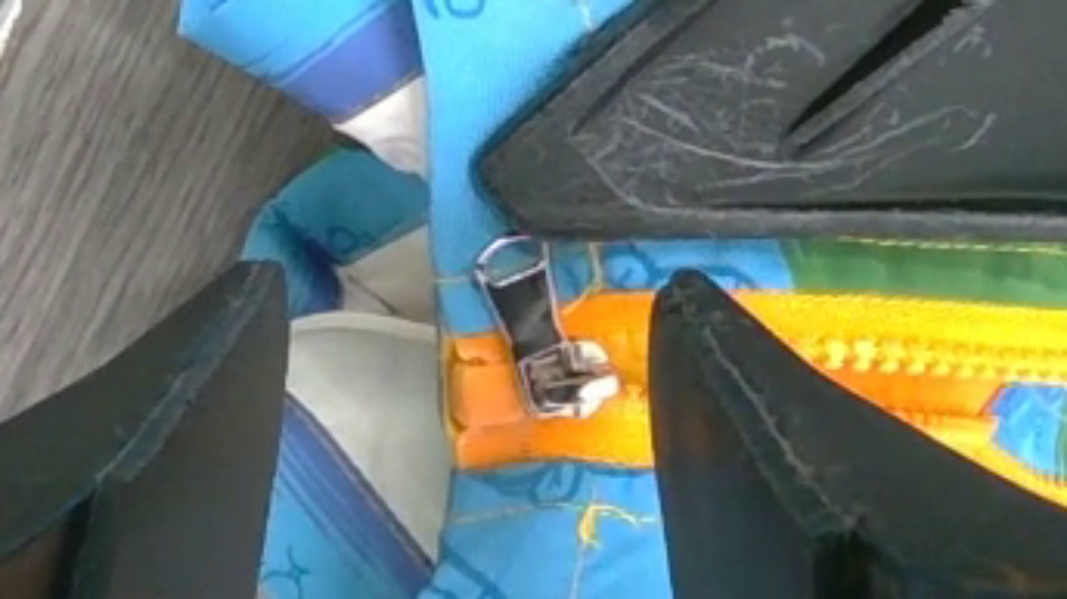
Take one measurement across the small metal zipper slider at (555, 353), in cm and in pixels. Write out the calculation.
Real size ≈ 2.4 cm
Edge pixels: (510, 238), (580, 417)
Size in the image = √((580 − 510)² + (417 − 238)²) = 192 px
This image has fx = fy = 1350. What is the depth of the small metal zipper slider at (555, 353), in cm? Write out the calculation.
Depth = focal length × real size / size in the image = 1350 × 2.4 / 192 = 16.9 cm
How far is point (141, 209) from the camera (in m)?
0.24
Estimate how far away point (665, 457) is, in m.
0.13
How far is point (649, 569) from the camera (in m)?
0.17
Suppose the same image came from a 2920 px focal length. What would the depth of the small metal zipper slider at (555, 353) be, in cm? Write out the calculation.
Depth = focal length × real size / size in the image = 2920 × 2.4 / 192 = 36.5 cm
